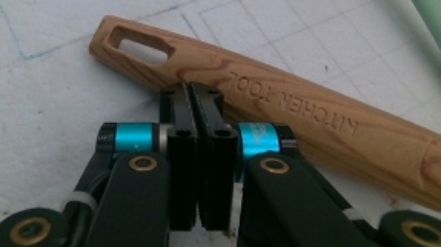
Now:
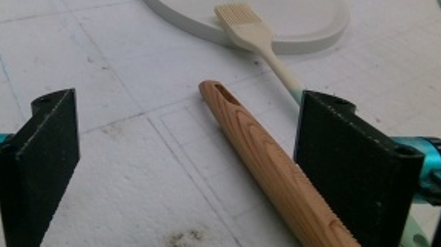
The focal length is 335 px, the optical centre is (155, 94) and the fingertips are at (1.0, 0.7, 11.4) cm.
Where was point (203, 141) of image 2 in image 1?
[263, 52]
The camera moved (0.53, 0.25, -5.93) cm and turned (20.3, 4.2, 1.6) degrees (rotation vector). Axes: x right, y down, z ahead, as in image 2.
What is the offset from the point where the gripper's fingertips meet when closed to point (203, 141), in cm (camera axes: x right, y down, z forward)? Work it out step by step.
In image 1: (263, 52)
Lens distortion: small
With the camera's turn undone = (263, 52) rotated by (-20.3, -4.2, -1.6) degrees = (238, 169)
Disparity in x = 238 − 203 = 35 px
Pixels from centre = 238 − 155 = 83 px
Depth = (focal length × move right − pixels from centre × move ahead) / disparity = (335 × 0.53 − 83 × (-5.93)) / 35 = (177.55 − (-492.19)) / 35 = 669.74 / 35 = 19.1 cm
Right of the camera = (x − centre x) × depth / focal length = (203 − 155) × 19.1 / 335 = 2.7 cm
Down from the camera = (y − centre y) × depth / focal length = (141 − 94) × 19.1 / 335 = 2.7 cm
Offset = (right, down, depth) − fingertips = (2.7, 2.7, 19.1) − (1.0, 0.7, 11.4) = (1.7, 2.0, 7.7) cm
Between the fingers? no
